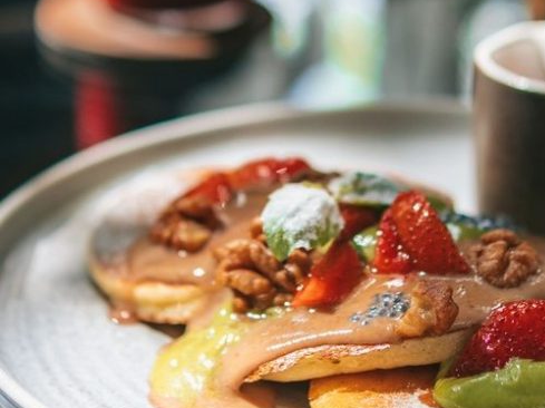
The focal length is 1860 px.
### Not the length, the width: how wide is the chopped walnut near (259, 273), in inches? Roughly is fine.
1 in

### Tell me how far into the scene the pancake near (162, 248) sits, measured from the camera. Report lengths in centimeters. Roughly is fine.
54 cm

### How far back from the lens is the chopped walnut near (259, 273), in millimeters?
512 mm

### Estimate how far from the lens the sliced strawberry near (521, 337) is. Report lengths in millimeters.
479 mm

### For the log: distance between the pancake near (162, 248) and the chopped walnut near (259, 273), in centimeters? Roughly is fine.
5 cm

